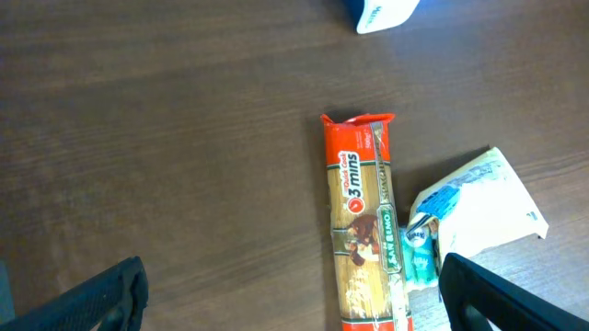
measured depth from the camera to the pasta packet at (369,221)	35.5 centimetres
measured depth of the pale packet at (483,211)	36.5 centimetres
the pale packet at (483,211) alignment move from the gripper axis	right by 23.2 centimetres, down by 13.8 centimetres
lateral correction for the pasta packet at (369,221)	right
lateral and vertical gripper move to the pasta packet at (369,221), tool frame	right by 8.8 centimetres, down by 14.2 centimetres
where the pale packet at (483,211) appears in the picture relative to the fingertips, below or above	above
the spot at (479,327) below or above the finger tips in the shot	below
